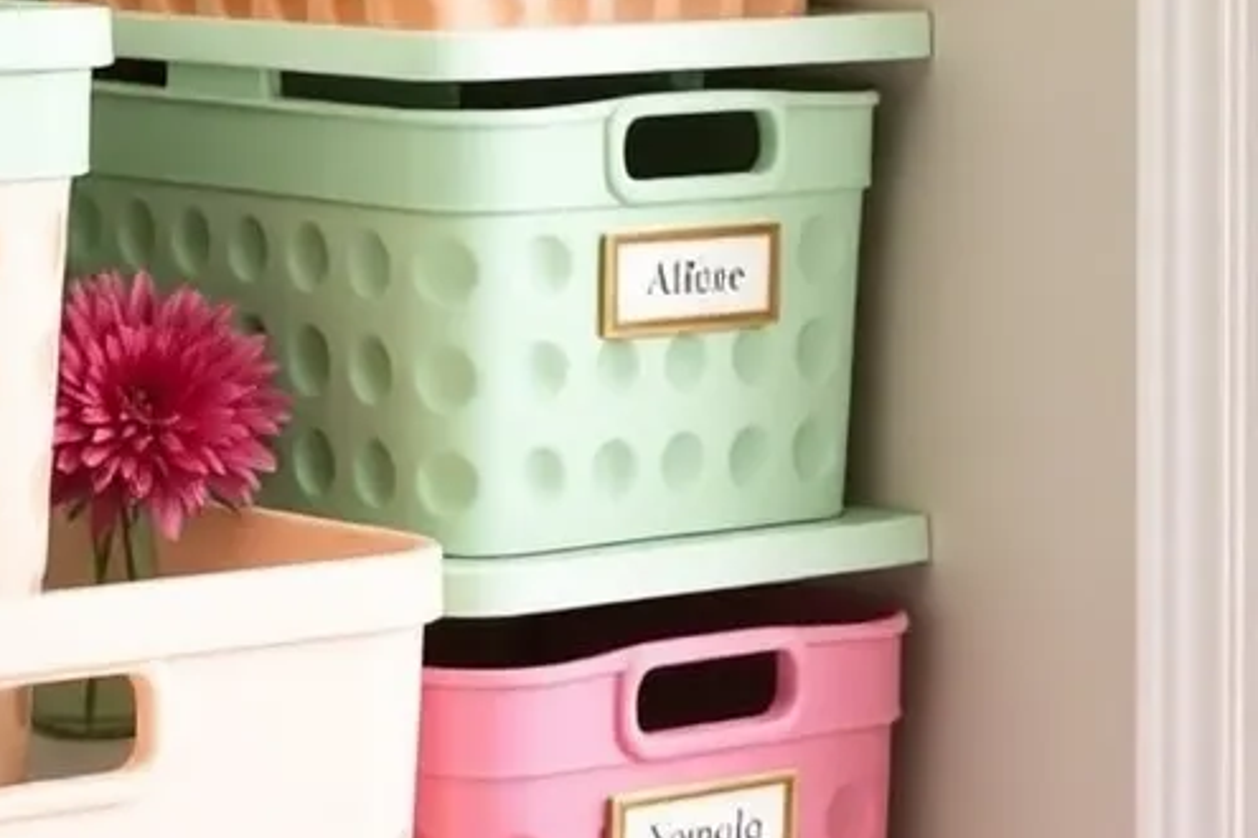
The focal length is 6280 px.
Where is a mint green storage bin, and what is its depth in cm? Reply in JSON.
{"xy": [512, 288], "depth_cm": 259.1}
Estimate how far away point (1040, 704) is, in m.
2.65
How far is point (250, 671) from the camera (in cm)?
248.1
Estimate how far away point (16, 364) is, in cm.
249.5
